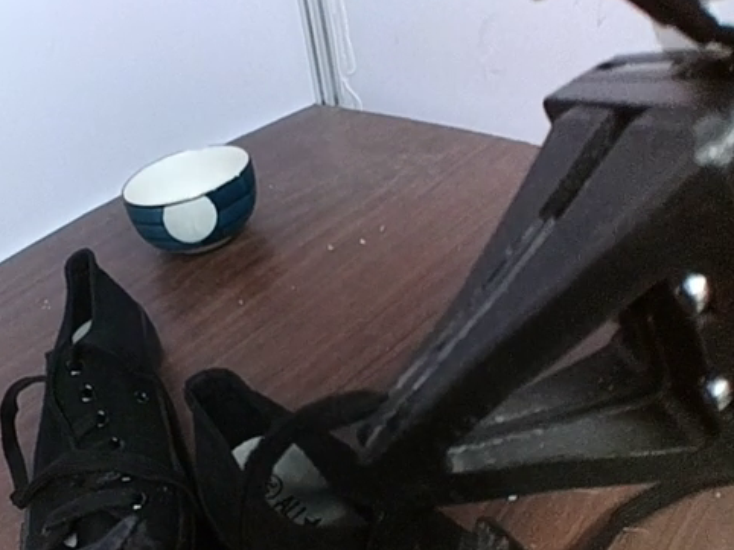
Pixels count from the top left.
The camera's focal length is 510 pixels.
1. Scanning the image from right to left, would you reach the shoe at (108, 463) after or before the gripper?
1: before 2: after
2
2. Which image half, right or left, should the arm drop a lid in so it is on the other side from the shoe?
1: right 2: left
1
